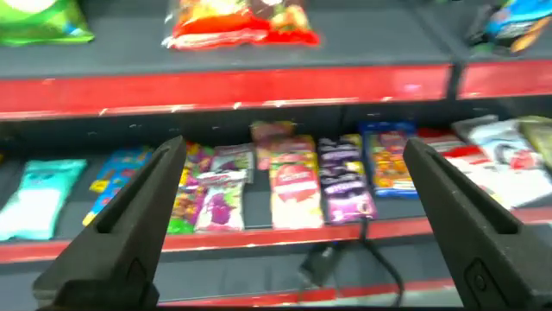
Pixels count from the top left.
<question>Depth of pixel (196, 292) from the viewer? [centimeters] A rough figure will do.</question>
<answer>87 cm or so.</answer>
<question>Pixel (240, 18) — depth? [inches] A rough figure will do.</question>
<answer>The depth is 13 in.</answer>
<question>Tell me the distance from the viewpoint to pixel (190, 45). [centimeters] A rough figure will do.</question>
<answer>33 cm, roughly.</answer>
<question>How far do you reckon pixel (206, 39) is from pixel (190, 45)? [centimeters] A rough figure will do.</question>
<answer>roughly 2 cm</answer>
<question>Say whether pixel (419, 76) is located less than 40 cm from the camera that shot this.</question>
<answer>yes</answer>
